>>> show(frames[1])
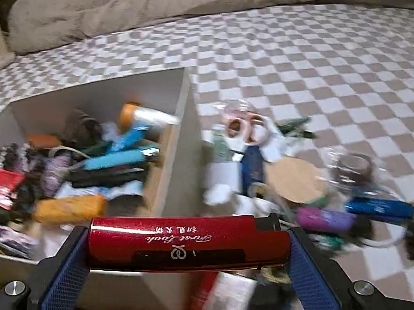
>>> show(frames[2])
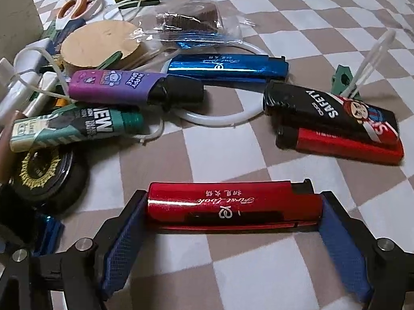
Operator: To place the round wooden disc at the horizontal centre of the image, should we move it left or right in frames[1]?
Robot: left
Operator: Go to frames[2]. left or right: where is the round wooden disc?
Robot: left
